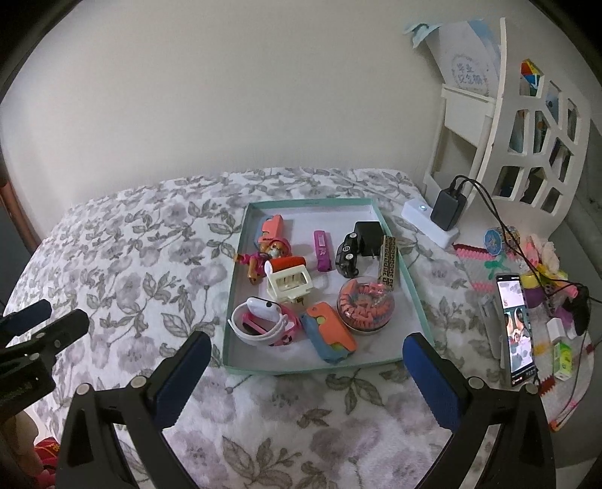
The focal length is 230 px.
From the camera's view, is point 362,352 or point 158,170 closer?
point 362,352

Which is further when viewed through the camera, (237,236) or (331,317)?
(237,236)

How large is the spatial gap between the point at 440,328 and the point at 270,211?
1.135 ft

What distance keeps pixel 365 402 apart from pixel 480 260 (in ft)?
1.180

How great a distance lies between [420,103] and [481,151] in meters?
0.240

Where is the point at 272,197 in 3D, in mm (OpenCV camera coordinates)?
(-69, -143, 472)

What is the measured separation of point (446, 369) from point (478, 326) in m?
0.279

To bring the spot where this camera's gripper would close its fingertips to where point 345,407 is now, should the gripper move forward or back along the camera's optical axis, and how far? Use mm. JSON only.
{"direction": "forward", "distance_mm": 80}

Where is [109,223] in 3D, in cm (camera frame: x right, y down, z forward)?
(-52.6, -11.0, 45.0)

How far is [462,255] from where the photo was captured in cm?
36.8

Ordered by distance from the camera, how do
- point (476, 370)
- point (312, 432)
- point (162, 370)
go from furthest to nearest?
1. point (476, 370)
2. point (312, 432)
3. point (162, 370)

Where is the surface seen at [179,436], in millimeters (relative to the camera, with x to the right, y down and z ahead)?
(-140, 191, 176)

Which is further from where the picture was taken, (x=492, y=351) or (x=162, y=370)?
(x=492, y=351)

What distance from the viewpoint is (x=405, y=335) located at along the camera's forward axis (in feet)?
0.859

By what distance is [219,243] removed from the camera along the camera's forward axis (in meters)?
0.383

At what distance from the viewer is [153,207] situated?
48.1cm

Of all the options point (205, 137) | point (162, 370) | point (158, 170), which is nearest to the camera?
point (162, 370)

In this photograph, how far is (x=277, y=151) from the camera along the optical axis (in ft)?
1.824

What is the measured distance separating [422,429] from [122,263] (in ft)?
1.794

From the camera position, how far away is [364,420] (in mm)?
198

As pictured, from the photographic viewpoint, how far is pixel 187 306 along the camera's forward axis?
11.66 inches

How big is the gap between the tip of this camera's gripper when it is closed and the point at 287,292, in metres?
0.150

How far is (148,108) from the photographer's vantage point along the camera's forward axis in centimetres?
43.0

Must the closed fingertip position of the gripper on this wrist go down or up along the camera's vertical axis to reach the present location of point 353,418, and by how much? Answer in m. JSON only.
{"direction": "down", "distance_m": 0.124}

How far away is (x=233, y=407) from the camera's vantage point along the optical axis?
209 mm

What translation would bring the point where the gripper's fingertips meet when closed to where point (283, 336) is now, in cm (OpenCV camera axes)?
(-2.5, 4.4, 12.2)

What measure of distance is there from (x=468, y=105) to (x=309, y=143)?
0.413 m
